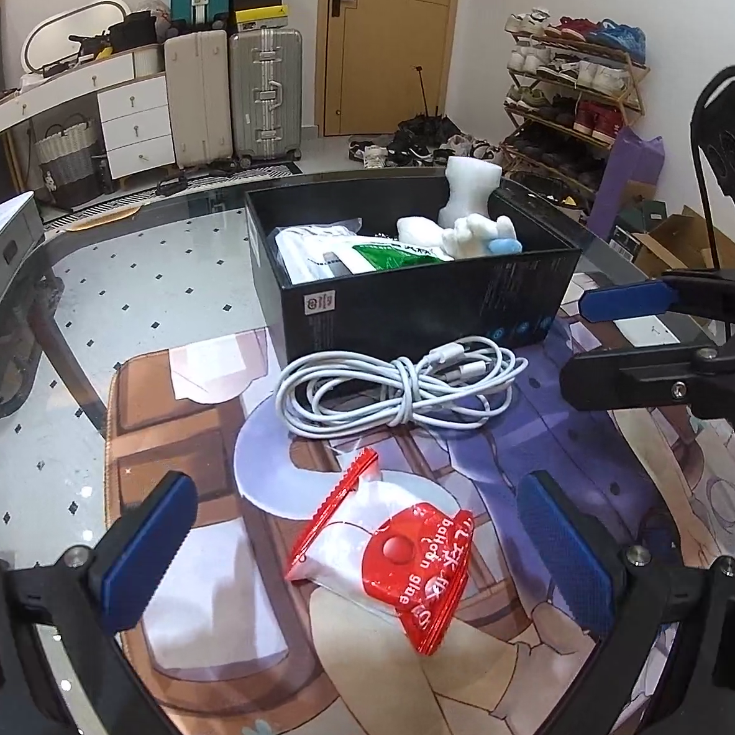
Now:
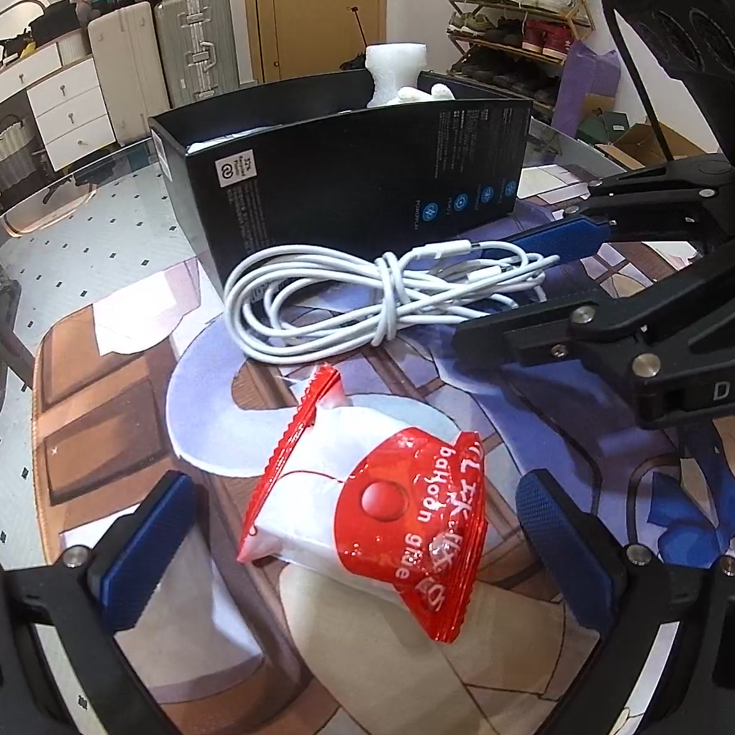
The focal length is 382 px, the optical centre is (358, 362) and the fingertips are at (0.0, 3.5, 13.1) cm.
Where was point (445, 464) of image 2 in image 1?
[444, 531]
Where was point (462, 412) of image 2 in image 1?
[463, 494]
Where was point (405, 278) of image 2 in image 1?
[420, 381]
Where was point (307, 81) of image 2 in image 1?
[389, 180]
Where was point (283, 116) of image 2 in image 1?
[359, 211]
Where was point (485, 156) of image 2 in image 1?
[528, 298]
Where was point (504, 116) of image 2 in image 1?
[552, 266]
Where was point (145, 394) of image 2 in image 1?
[216, 441]
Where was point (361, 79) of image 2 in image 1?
[438, 188]
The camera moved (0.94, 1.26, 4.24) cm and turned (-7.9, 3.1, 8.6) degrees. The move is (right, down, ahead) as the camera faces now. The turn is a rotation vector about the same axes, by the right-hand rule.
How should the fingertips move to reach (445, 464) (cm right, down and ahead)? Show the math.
Match in image 1: (444, 531)
Lens distortion: too large to triangulate
Estimated depth ~ 9.4 cm
Right of the camera = (x - centre x) * depth / focal length = (445 - 358) * 9.4 / 382 = 2.1 cm
Down from the camera = (y - centre y) * depth / focal length = (464 - 362) * 9.4 / 382 = 2.5 cm
Offset = (right, down, depth) - fingertips = (2.1, 2.5, 9.4) - (0.0, 3.5, 13.1) = (2.1, -1.0, -3.7) cm
Between the fingers? no
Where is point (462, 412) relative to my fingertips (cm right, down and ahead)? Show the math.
Match in image 1: (463, 494)
Lens distortion: too large to triangulate
Estimated depth ~ 13.0 cm
Right of the camera ~ 3.7 cm
Down from the camera ~ 1.8 cm
Offset = (right, down, depth) - fingertips = (3.7, 1.8, 13.0) - (0.0, 3.5, 13.1) = (3.7, -1.7, -0.1) cm
Between the fingers? maybe
